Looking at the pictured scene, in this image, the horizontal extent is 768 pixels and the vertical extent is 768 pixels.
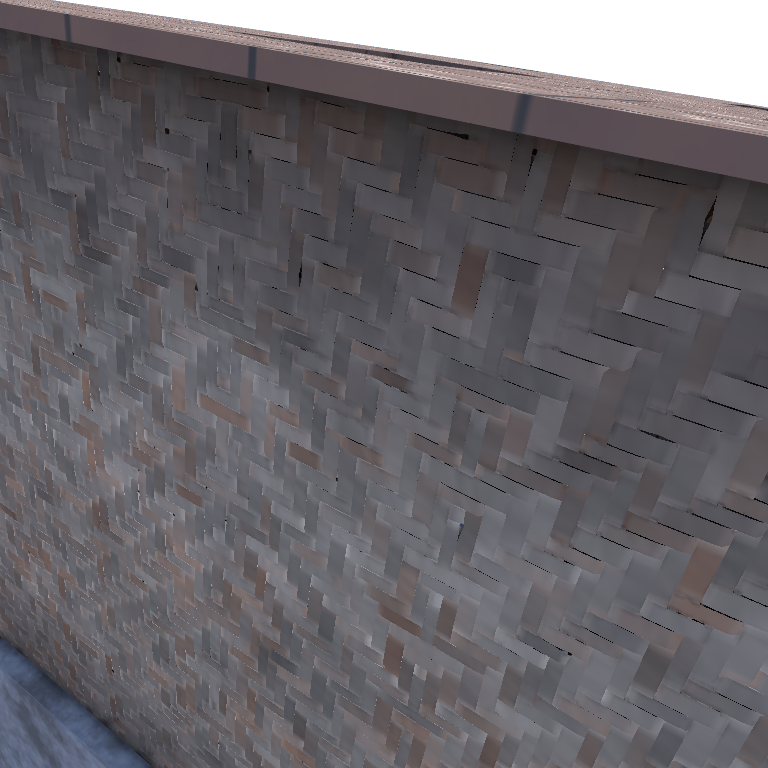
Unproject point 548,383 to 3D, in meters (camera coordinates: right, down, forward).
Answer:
(0.178, -0.001, 0.709)

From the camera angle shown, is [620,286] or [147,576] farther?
[147,576]

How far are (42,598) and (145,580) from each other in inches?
19.93

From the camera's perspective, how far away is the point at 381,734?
1.079 m

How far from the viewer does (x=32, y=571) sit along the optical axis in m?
1.622

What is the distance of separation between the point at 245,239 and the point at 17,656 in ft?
5.275

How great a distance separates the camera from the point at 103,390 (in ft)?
3.915

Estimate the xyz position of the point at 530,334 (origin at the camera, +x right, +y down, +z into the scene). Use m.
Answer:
(0.157, -0.053, 0.703)

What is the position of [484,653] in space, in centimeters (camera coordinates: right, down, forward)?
(13.7, 36.7, 89.2)

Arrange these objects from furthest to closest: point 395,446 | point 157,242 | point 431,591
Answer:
1. point 157,242
2. point 431,591
3. point 395,446

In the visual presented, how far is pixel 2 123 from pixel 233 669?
1.052 m

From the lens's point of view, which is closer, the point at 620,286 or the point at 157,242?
the point at 620,286

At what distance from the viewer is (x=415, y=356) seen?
79.0 centimetres

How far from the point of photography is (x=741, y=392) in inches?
23.95

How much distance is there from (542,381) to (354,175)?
1.046 feet

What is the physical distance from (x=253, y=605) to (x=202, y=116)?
797 mm

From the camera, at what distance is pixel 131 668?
150.5 centimetres

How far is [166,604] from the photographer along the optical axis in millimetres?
1314

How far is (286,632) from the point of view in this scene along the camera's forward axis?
3.692 feet

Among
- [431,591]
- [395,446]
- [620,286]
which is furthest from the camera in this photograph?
[431,591]

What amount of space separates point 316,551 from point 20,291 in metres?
0.758

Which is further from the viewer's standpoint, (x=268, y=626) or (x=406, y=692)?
(x=268, y=626)

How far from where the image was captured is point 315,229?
811mm
